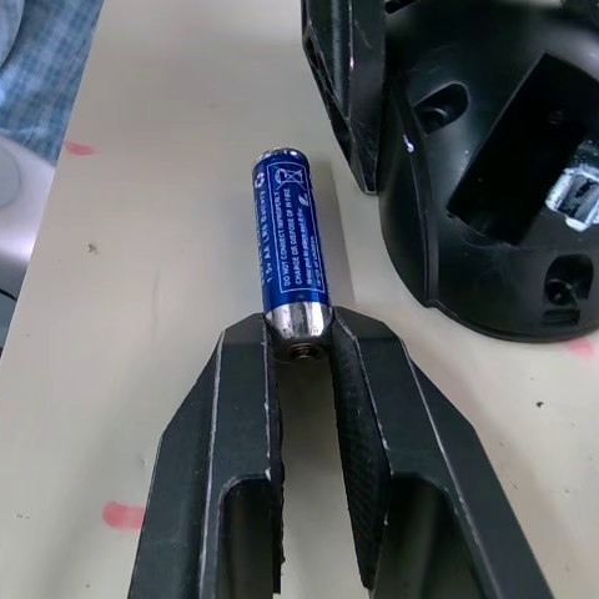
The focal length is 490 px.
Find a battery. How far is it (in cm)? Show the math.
Pixel: (296, 302)
Endpoints: (259, 258), (321, 249)
Span in pixels = sqrt((321 - 259)**2 + (258 - 249)**2) = 63 px
True span ~ 1.3 cm
Distance from the camera = focal length * true span / span in pixels = 490 * 1.3 / 63 = 10.1 cm
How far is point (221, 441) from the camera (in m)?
0.064
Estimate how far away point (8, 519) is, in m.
0.083
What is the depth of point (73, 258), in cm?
10.9
